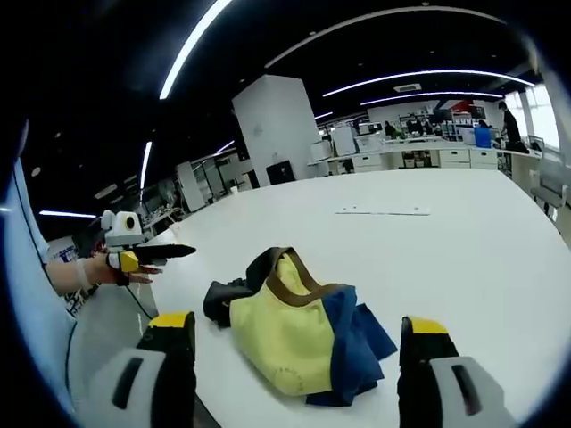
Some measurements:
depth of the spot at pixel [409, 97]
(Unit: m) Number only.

4.22

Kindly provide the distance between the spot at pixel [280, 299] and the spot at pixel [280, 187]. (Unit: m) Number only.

1.19

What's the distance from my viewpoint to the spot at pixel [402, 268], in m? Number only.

0.27

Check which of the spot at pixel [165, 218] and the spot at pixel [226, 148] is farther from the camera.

spot at pixel [226, 148]

